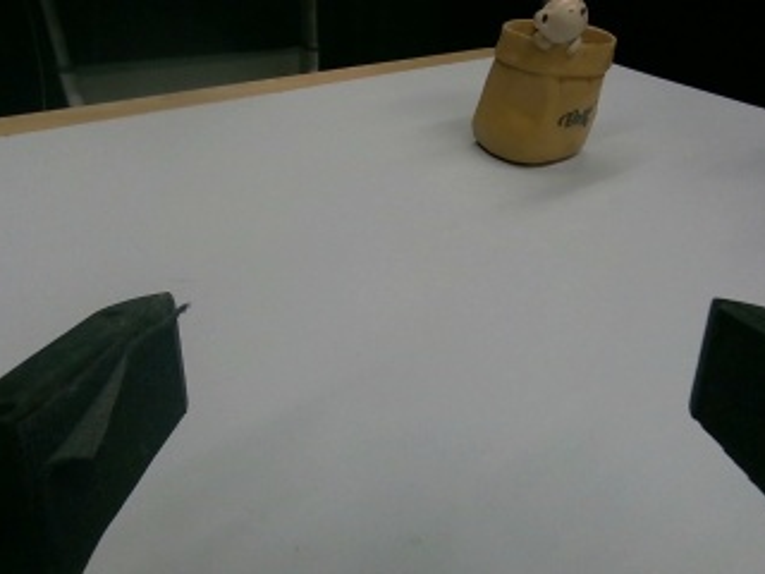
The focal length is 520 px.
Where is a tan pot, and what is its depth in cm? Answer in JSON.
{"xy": [534, 115], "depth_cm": 32.9}
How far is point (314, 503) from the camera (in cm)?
15.1
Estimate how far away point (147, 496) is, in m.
0.149
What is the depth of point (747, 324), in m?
0.075
